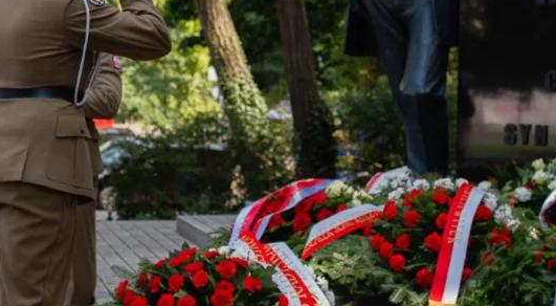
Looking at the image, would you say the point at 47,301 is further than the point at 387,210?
No

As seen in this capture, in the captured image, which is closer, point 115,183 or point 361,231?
point 361,231

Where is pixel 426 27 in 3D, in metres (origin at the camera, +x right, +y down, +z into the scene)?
(0.97, -0.82, 8.59)

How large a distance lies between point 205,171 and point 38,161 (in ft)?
34.6

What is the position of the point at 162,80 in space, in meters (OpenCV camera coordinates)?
(-2.95, -1.86, 33.52)

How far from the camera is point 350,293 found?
645cm

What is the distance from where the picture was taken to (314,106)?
51.7ft

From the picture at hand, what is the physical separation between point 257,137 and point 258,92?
4.95ft

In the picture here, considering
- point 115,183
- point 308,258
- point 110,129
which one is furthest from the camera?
point 110,129

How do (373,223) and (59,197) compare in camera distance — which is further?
(373,223)

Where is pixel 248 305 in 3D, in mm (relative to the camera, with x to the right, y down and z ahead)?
(-122, 633, 5472)

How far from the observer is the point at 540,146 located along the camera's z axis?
8493 mm

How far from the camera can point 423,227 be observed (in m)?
6.80

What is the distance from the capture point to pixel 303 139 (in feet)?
50.4

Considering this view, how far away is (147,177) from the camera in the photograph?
15.1 metres

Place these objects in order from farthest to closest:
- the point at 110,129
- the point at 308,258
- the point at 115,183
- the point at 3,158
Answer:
the point at 110,129
the point at 115,183
the point at 308,258
the point at 3,158

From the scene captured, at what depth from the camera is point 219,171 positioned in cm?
1538

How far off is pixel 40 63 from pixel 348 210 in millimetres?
2751

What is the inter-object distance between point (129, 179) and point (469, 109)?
7.00 metres

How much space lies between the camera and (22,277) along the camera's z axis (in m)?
4.80

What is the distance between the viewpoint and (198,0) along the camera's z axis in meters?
18.4

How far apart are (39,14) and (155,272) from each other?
1.40 m

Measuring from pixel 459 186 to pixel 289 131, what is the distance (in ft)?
30.0
